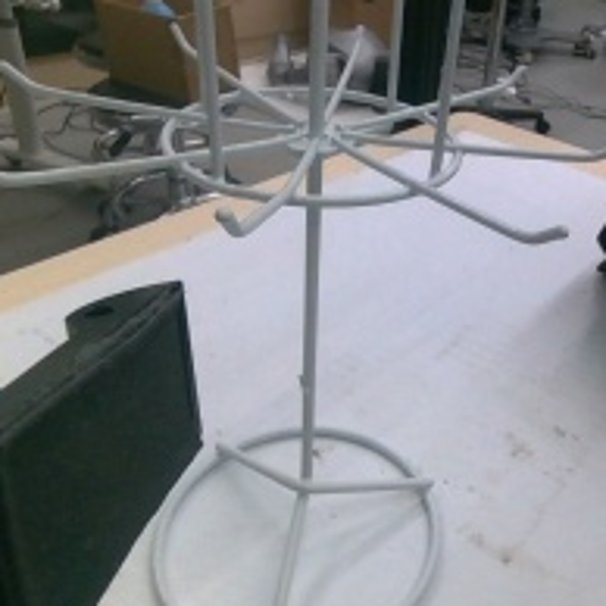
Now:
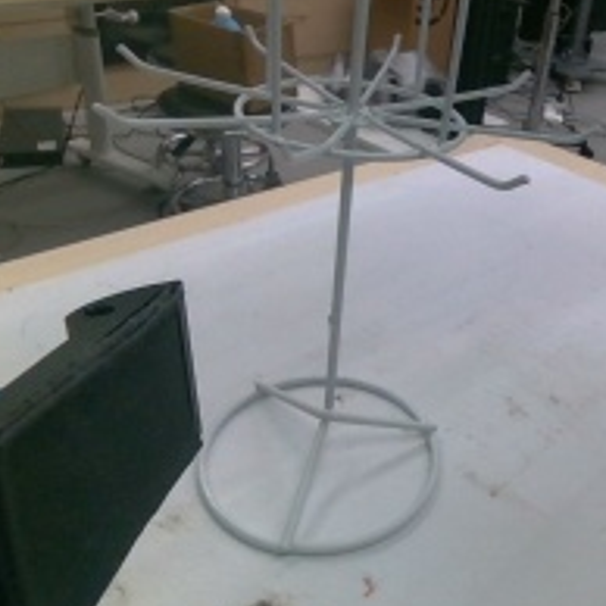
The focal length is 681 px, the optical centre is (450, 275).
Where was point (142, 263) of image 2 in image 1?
[73, 301]
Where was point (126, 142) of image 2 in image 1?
[58, 138]
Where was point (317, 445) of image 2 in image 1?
[295, 525]
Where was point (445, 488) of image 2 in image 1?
[449, 559]
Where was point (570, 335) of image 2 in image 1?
[566, 350]
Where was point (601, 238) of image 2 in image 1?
[585, 232]
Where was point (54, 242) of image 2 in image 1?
out of view
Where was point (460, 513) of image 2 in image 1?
[470, 590]
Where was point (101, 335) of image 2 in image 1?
on the gripper
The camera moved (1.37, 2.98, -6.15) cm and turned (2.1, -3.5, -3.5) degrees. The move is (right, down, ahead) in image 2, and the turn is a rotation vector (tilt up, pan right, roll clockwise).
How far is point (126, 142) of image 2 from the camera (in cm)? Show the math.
Match in image 1: (58, 138)
Lens distortion: small
Without the rotation = (58, 138) rotated by (-2.1, 3.5, 3.5) degrees = (122, 146)
Disparity in x = 122 − 126 = -4 px, too small to triangulate
Estimated depth ≈ 231.3 cm
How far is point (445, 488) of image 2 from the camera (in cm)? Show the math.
Match in image 1: (449, 559)
Lens distortion: small
Without the rotation = (449, 559) rotated by (-2.1, 3.5, 3.5) degrees = (473, 590)
Disparity in y = 590 − 488 = 102 px
Pixels from centre = 590 − 275 = 315 px
Depth = (focal length × move down − pixels from centre × move ahead) / disparity = (681 × 2.98 − 315 × (-6.15)) / 102 = (2029.38 − (-1937.25)) / 102 = 3966.63 / 102 = 38.9 cm
